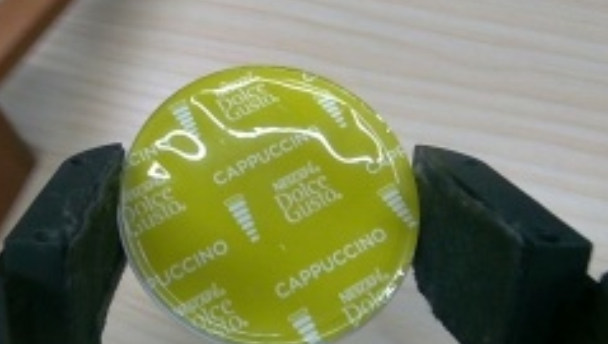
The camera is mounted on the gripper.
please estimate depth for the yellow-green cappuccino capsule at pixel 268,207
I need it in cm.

9.1 cm from the camera.

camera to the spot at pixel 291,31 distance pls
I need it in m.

I'd estimate 0.224 m.

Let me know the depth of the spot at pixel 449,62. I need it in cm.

Roughly 22.0 cm.

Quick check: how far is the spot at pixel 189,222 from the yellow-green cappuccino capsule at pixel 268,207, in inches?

They're about 0.5 in apart.

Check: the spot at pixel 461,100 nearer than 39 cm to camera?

Yes.

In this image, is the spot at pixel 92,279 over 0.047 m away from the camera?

Yes.

